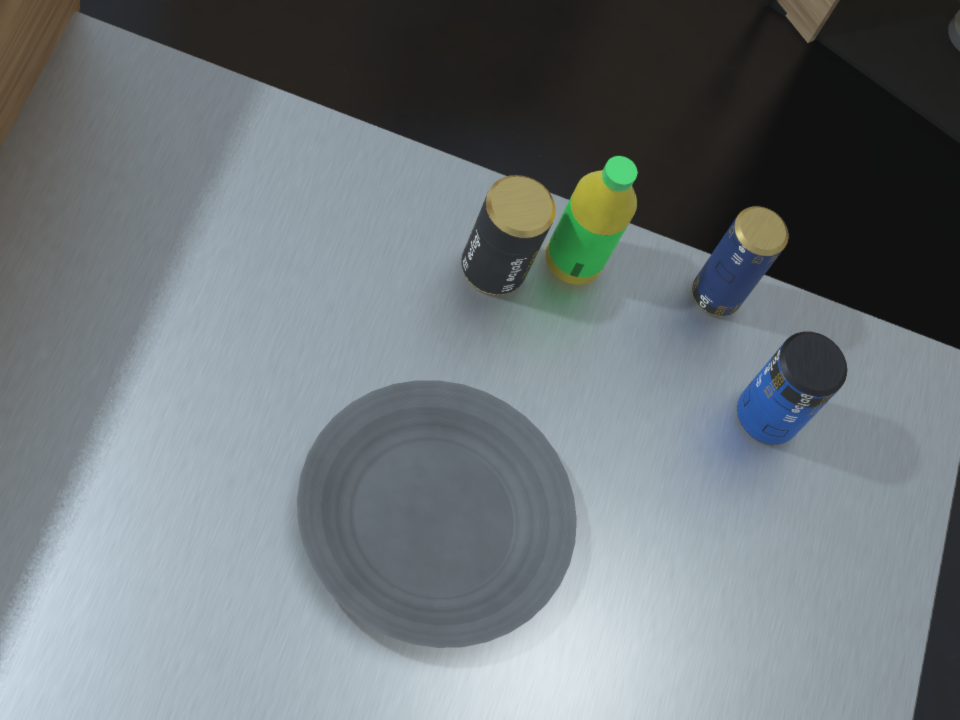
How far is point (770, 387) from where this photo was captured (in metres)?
1.581

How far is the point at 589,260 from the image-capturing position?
1.642 metres

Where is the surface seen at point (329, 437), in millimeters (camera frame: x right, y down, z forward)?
(-136, 70, 1536)

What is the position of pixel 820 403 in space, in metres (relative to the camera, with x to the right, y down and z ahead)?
(0.313, 0.040, 1.569)

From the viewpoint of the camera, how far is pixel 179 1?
2.619 m

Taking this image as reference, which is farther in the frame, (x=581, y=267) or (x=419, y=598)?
(x=581, y=267)

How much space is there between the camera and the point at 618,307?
168.5cm

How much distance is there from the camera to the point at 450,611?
1503 mm

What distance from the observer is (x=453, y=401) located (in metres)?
1.581

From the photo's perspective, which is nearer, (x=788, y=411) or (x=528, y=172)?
(x=788, y=411)

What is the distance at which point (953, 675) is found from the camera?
2.402 m

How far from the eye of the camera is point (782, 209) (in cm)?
268.8

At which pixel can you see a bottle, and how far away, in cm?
[593, 222], 158.4 cm

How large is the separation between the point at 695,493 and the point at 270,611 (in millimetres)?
419

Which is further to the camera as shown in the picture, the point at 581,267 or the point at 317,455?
the point at 581,267

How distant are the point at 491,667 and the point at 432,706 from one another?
0.064m

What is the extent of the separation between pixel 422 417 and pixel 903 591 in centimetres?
48.5

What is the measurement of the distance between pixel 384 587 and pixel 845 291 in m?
1.352

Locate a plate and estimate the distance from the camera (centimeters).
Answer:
[436,514], 154.5 centimeters
